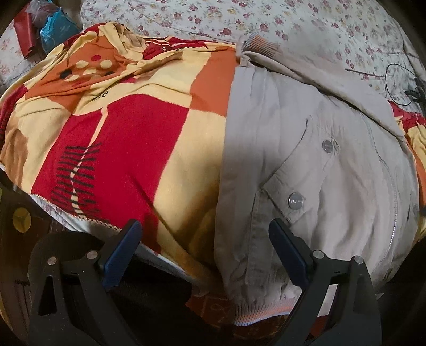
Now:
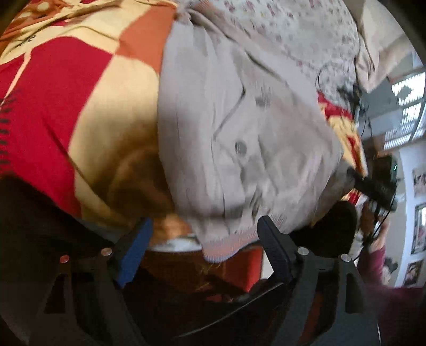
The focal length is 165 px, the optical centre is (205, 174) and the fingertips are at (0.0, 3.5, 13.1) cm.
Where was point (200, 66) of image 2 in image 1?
[263, 111]
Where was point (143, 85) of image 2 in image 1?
[221, 136]
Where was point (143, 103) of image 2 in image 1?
[221, 155]
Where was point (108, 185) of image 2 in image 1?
[191, 235]
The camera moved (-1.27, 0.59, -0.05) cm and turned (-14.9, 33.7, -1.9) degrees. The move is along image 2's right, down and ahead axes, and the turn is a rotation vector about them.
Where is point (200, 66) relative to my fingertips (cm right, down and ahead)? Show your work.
Match in image 1: (263, 111)
Lens distortion: too large to triangulate
Depth ≈ 15.1 cm
Right of the camera ≈ -0.5 cm
Down from the camera ≈ -11.7 cm
From the fingertips = (right, down, depth) − fingertips = (-0.5, -11.7, 15.1) − (0.0, 3.5, 13.1) = (-0.5, -15.2, 2.0) cm
Between the fingers? no
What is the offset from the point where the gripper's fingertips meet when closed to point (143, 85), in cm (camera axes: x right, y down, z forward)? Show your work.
Match in image 1: (221, 136)
Lens distortion: too large to triangulate
Depth ≈ 13.1 cm
Right of the camera ≈ -5.8 cm
Down from the camera ≈ -8.4 cm
From the fingertips = (right, down, depth) − fingertips = (-5.8, -8.4, 13.1) − (0.0, 3.5, 13.1) = (-5.8, -11.9, 0.0) cm
Between the fingers? no
